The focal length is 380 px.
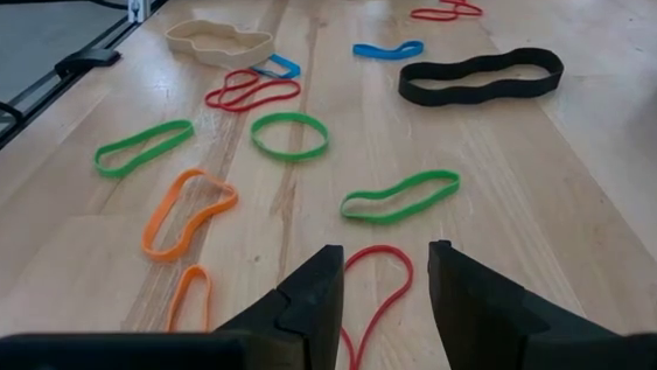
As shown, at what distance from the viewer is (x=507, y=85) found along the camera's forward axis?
30.3 cm

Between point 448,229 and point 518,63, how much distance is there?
0.227 meters

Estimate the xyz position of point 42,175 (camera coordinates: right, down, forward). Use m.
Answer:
(-0.199, -0.006, 0.274)

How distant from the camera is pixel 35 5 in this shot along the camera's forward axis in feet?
2.038

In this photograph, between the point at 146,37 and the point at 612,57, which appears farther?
the point at 146,37

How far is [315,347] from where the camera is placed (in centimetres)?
6.6

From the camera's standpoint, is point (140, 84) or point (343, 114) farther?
point (140, 84)

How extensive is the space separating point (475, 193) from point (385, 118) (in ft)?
0.326

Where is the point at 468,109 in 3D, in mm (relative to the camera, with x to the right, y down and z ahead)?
(113, -61, 299)

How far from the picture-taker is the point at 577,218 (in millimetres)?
209

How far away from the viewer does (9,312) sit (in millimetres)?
194

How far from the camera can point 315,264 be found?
90 millimetres

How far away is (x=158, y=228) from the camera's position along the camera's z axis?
227 mm

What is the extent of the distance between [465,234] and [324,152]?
0.113 metres

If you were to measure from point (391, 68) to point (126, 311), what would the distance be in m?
0.291

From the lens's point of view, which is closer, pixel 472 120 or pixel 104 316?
pixel 104 316

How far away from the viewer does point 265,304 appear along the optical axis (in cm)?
7.0

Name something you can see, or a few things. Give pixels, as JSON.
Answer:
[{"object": "broad black band", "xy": [480, 75]}, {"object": "thin red band", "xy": [375, 295]}]
